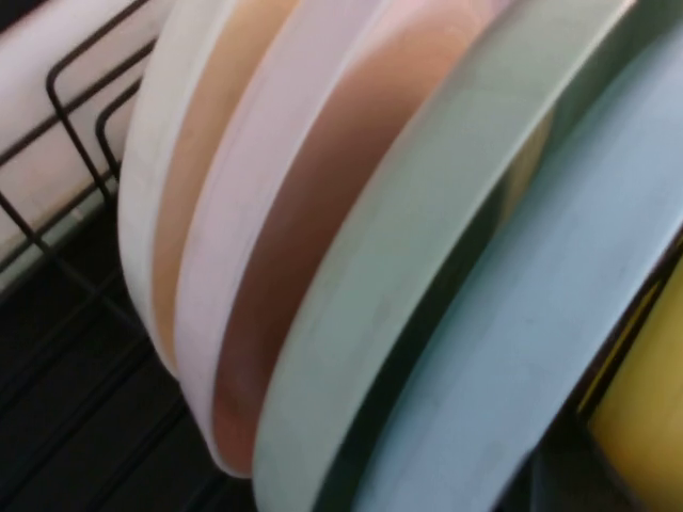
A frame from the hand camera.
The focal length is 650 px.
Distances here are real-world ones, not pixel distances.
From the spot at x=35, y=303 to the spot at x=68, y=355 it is 32 millimeters.
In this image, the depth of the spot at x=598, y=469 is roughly 83 millimeters.
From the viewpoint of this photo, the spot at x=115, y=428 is 288 millimeters away.
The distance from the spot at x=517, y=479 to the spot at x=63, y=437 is 248 millimeters.
